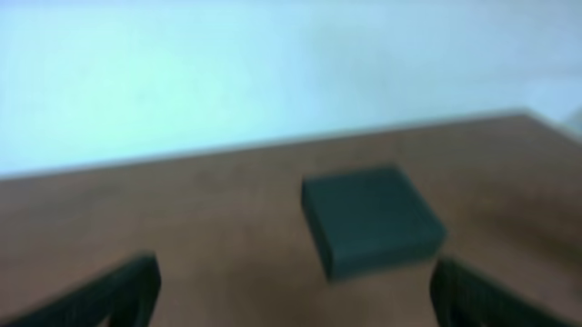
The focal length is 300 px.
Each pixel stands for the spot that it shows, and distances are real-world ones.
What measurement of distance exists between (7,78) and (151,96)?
10.31 inches

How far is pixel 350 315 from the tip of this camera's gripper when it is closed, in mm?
412

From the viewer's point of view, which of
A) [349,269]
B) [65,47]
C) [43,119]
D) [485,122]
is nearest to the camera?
[349,269]

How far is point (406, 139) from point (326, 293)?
51.4cm

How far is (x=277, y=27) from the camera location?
2.149 feet

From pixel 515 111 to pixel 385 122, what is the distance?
0.47m

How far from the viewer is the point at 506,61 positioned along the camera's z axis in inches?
33.99

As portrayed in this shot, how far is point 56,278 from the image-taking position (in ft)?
1.56

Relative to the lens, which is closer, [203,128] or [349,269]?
[349,269]

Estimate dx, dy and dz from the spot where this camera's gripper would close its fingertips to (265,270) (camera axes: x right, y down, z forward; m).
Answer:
(-0.047, 0.147, 0.405)

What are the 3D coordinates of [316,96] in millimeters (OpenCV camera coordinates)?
(62, -177, 778)

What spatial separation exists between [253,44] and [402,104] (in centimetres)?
46.4

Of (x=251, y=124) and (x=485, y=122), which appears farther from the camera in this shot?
(x=485, y=122)

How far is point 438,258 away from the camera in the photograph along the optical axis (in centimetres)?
52.6

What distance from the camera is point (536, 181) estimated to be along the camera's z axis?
697 millimetres

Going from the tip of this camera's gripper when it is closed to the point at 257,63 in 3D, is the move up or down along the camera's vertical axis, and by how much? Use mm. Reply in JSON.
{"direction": "up", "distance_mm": 269}

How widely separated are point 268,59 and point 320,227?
417mm

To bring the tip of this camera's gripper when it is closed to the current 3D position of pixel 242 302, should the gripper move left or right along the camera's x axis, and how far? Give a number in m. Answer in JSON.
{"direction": "left", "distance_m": 0.078}

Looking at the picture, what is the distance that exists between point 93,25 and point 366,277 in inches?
27.32

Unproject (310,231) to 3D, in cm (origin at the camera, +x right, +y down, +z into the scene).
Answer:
(3.3, 12.8, 56.3)

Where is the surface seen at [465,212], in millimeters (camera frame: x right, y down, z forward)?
(360, 101, 615)

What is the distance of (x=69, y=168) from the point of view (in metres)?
0.69

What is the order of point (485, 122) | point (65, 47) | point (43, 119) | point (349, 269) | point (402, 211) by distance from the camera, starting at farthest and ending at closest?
point (485, 122), point (43, 119), point (65, 47), point (402, 211), point (349, 269)

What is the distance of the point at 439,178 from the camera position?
69.7cm

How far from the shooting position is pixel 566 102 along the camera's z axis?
1.03 metres

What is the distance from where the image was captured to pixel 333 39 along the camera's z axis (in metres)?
0.70
